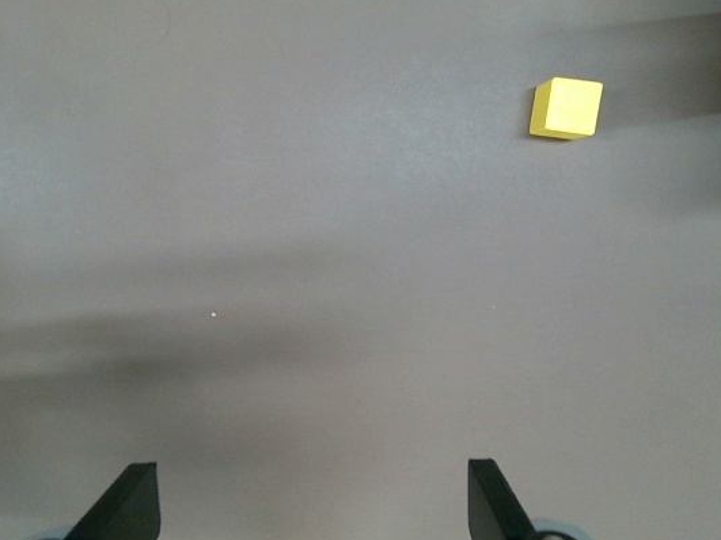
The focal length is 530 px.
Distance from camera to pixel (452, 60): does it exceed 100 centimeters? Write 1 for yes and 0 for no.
0
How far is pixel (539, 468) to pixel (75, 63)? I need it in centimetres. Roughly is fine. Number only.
69
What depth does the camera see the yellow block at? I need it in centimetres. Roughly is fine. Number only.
51
